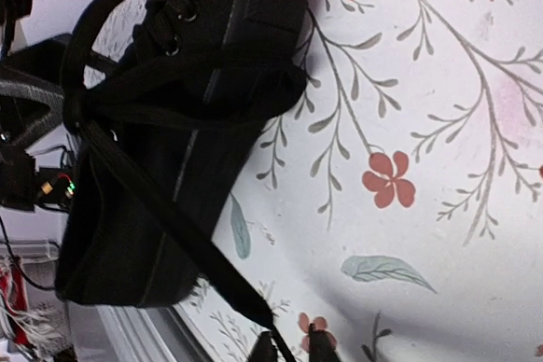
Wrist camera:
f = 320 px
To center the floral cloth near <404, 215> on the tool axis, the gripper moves 32 millimeters to the right and 40 millimeters up.
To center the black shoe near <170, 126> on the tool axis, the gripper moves 42 millimeters to the left and 60 millimeters up.
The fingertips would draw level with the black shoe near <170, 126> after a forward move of 40 millimeters.
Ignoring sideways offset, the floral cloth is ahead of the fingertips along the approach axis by 13 millimeters.
